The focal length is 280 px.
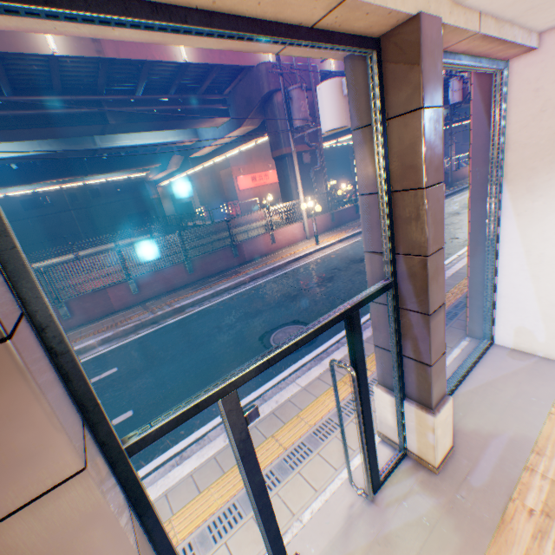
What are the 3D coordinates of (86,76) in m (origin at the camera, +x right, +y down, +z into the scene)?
(-8.48, -8.91, 12.31)

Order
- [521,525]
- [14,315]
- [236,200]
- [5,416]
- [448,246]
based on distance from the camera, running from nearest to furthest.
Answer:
[5,416], [14,315], [521,525], [448,246], [236,200]

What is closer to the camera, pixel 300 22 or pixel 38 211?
pixel 300 22

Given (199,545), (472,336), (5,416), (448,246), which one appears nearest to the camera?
(5,416)

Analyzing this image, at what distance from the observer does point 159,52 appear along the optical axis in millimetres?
12078

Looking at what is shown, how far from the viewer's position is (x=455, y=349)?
4.93m

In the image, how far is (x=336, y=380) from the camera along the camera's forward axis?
2.55 m

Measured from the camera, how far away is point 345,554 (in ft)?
8.63

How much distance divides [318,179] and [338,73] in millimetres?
7623

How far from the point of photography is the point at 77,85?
1295 cm

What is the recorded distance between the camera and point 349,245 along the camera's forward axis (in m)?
13.6

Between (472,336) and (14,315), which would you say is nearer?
(14,315)

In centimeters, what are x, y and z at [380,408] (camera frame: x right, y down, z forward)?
(129, 164, 349)

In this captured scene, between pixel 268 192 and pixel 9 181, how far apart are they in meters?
25.1

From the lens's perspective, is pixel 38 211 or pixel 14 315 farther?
pixel 38 211

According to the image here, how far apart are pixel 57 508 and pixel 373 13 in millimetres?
2922

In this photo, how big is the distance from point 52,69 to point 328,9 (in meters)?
15.3

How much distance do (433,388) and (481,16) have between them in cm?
343

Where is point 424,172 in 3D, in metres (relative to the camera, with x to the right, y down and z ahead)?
(1.14, -0.82, 2.16)

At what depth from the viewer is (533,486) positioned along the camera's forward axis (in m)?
2.84

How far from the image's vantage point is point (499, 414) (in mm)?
3639

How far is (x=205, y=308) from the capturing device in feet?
32.1

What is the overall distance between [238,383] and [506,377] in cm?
447
